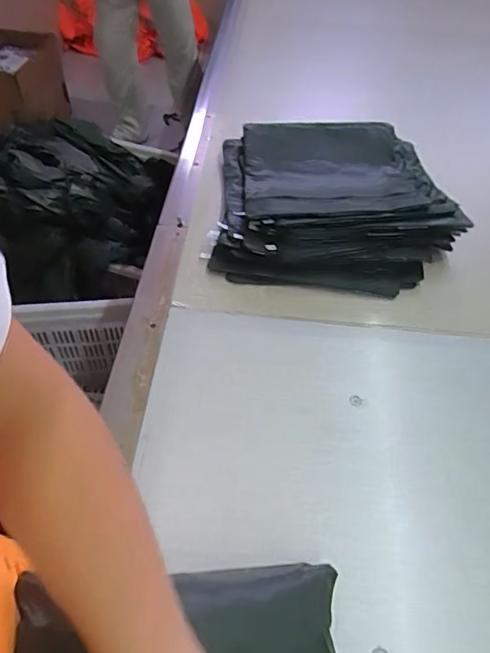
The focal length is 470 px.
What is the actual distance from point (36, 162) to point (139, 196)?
283mm

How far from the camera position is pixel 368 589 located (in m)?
0.414

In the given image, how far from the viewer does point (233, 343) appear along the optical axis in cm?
58.5

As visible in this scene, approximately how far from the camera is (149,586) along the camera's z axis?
0.875ft

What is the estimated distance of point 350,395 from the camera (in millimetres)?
548

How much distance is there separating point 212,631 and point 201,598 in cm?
2.2

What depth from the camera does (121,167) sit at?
1.532m

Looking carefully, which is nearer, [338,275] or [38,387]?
[38,387]

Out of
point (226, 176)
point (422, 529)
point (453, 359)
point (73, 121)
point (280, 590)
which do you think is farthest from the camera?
point (73, 121)

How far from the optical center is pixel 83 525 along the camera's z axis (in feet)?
0.873

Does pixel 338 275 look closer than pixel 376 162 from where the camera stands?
Yes

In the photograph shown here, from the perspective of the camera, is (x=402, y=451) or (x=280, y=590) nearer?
(x=280, y=590)

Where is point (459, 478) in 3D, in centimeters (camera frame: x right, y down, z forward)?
(22.6, 16.0, 49.5)

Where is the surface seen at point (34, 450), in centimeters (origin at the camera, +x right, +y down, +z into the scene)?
(-11.9, 7.0, 26.6)

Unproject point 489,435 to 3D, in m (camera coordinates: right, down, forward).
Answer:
(0.273, 0.122, 0.525)

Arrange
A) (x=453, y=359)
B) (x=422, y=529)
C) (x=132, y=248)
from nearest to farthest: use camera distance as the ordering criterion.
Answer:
(x=422, y=529) → (x=453, y=359) → (x=132, y=248)

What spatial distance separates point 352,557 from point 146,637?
23.3 centimetres

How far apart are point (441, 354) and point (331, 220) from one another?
0.754 ft

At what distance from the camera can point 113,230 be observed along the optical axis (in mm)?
1245

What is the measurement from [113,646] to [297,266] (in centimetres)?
48.8

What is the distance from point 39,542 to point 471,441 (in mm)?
447

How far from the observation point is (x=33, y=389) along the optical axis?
273 millimetres

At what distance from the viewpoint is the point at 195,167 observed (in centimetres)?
84.6
